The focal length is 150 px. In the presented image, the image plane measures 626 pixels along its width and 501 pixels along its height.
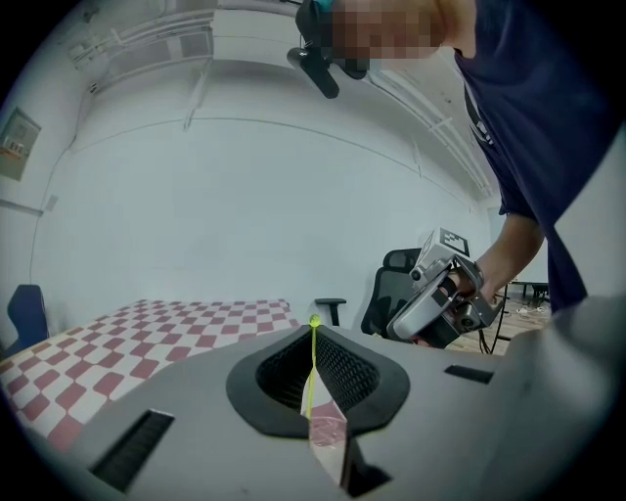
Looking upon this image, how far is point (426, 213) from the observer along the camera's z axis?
1.63m

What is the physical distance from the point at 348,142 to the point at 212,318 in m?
1.69

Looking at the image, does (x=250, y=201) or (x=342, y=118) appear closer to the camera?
(x=250, y=201)

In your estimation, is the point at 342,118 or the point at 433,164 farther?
the point at 433,164

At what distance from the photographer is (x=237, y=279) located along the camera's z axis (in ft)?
2.81

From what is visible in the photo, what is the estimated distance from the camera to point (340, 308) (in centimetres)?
113.0

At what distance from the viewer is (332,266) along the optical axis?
1100 mm

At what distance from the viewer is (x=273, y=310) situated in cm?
70.8

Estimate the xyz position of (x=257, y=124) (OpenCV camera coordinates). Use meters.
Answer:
(-0.424, -0.979, 0.895)

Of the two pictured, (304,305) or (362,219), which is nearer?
(304,305)

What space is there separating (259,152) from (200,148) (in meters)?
0.43

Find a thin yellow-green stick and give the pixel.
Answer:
(311, 378)

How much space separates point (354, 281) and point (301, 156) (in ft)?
3.56

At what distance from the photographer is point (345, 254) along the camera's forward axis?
1145 millimetres

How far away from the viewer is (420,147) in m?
1.69

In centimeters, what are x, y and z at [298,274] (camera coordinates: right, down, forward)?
(-9.5, 16.1, 100.4)

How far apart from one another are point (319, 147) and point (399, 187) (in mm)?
988

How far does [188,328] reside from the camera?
464 mm
